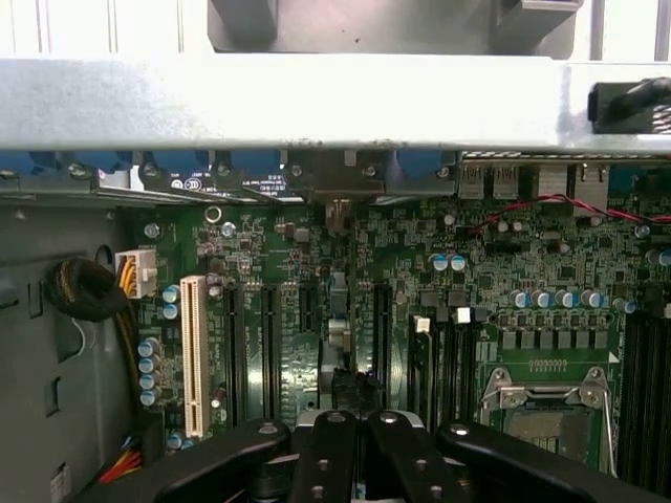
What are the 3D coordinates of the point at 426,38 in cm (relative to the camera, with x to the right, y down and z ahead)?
(5.2, -12.5, 23.4)

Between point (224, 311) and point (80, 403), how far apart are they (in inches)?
3.09

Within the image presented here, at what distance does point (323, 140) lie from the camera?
2.95 inches

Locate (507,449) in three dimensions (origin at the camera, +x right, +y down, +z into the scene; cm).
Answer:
(3.9, 4.3, 9.2)

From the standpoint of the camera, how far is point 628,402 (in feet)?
0.77

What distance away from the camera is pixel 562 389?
0.758ft

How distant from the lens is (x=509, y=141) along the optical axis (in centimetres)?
7.5

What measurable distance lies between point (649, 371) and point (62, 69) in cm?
29.5

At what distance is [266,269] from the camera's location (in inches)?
8.95

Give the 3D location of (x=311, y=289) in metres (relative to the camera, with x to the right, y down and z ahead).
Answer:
(-0.012, 0.018, 0.227)

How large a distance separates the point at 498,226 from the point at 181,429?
0.675 feet

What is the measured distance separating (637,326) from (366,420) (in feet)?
0.66

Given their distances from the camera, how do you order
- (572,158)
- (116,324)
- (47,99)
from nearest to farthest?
1. (47,99)
2. (572,158)
3. (116,324)

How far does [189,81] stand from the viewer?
0.07 meters

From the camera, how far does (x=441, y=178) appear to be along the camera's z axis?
0.372 ft

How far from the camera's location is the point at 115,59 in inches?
2.83

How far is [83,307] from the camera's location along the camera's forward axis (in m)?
0.17

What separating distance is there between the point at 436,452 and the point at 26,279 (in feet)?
0.52

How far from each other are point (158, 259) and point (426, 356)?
0.496ft

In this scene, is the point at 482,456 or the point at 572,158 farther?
the point at 572,158

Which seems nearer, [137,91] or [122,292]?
[137,91]

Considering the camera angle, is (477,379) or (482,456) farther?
(477,379)

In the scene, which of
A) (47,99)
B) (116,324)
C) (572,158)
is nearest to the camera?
(47,99)
